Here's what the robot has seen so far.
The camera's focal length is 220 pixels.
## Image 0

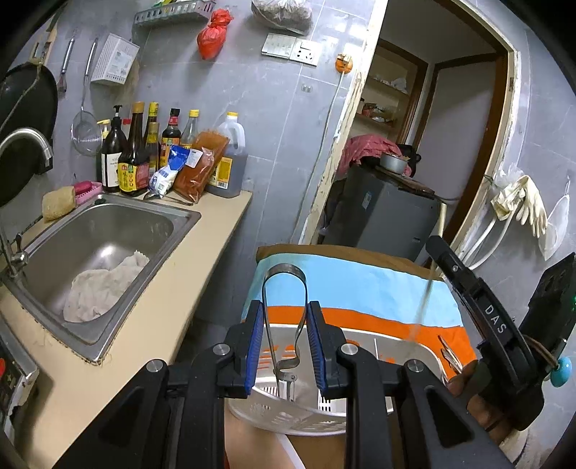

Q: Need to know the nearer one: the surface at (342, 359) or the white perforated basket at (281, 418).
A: the surface at (342, 359)
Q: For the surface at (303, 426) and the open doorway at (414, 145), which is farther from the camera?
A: the open doorway at (414, 145)
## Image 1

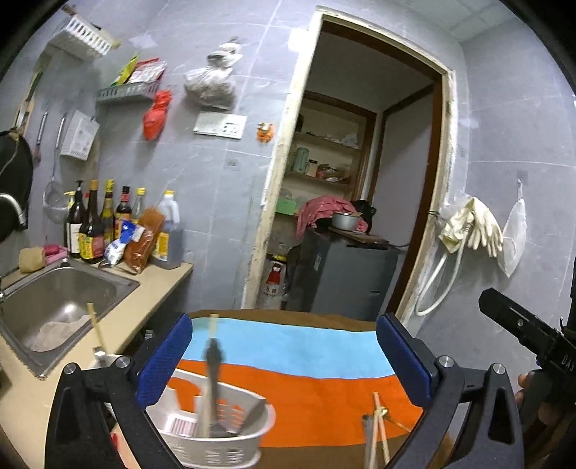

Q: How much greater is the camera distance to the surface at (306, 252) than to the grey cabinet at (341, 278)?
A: about 28.6 centimetres
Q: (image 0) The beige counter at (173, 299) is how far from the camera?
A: about 29.5 centimetres
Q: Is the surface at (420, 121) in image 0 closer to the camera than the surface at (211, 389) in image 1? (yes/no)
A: no
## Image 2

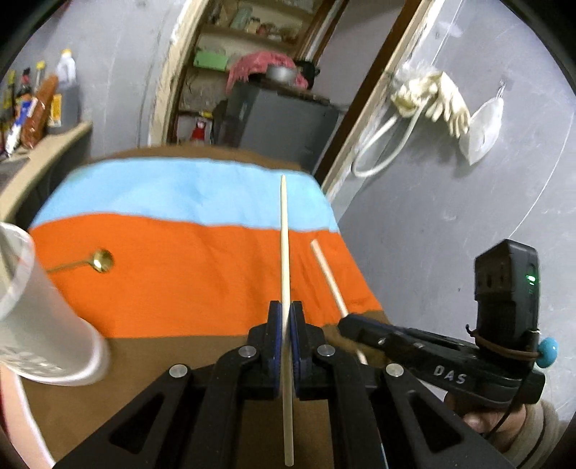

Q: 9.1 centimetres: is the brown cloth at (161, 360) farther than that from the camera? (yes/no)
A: yes
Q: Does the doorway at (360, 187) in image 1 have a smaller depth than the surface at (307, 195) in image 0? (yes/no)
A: no
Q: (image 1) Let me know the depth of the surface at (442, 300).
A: about 77.6 centimetres
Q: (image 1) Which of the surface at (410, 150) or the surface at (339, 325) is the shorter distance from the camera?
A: the surface at (339, 325)
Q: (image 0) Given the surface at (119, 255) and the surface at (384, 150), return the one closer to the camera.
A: the surface at (119, 255)
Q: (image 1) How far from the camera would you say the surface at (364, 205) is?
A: about 179.6 centimetres
